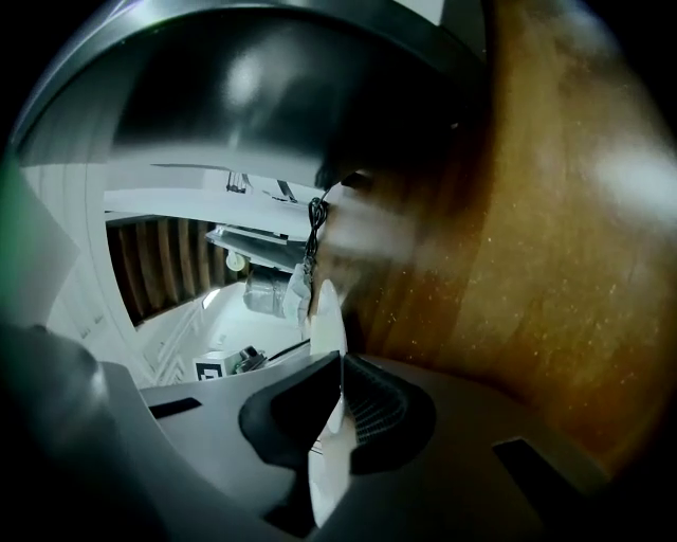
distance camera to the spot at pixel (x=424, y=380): 6.3 centimetres.
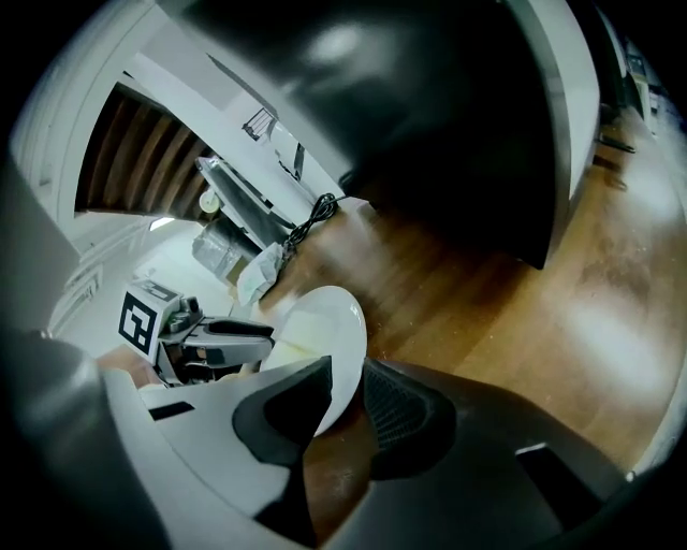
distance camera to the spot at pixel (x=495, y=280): 8.3 centimetres.
